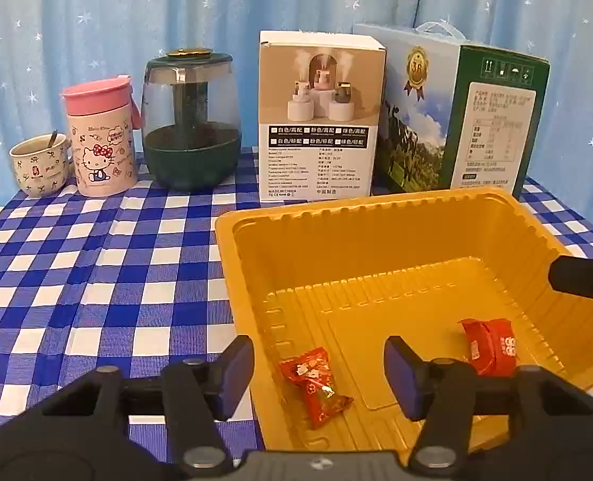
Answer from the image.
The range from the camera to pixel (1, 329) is 26.4 cm.
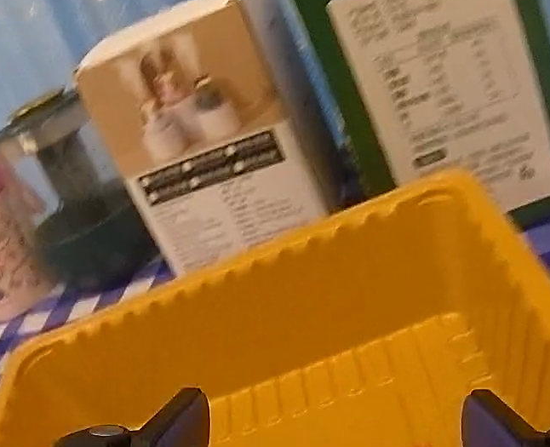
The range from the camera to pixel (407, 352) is 30.9 cm.
